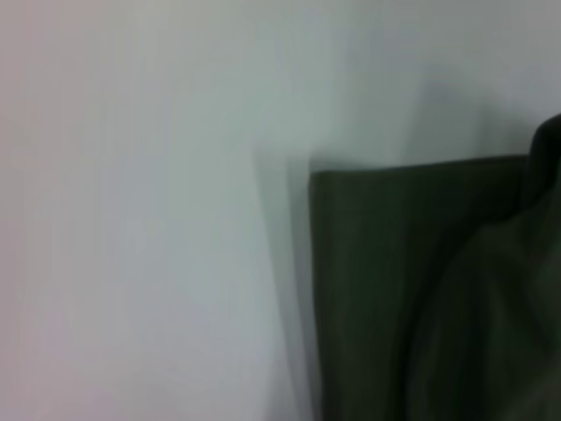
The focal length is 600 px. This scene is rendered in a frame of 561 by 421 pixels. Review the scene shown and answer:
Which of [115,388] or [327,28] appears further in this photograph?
[327,28]

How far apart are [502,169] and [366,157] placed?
54 mm

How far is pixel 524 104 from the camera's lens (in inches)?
9.32

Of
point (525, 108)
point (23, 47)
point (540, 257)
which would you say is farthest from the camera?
point (525, 108)

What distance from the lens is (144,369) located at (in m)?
0.165

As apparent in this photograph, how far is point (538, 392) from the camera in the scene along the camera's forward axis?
0.193m

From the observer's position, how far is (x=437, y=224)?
8.15 inches

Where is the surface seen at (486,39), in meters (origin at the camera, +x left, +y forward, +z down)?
(-0.078, 0.231, -0.065)

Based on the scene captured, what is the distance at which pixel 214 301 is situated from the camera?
17.5 centimetres

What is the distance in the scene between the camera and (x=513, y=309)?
0.623 ft

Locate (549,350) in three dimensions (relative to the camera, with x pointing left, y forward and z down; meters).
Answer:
(-0.083, 0.191, 0.043)

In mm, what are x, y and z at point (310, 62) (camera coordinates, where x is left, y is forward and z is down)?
(-10, 196, -48)

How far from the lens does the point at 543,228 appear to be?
0.192m

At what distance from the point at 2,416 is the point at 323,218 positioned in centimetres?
10.3

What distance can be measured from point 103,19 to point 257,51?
0.154 feet

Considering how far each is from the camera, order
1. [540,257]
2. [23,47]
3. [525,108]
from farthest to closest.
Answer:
[525,108] → [540,257] → [23,47]

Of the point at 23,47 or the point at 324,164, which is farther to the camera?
the point at 324,164

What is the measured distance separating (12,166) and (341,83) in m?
0.105

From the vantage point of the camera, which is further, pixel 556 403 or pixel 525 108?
pixel 525 108

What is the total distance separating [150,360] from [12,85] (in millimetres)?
82

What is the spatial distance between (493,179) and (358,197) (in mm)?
56

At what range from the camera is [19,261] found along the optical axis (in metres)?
0.153

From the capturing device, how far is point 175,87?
0.175 m
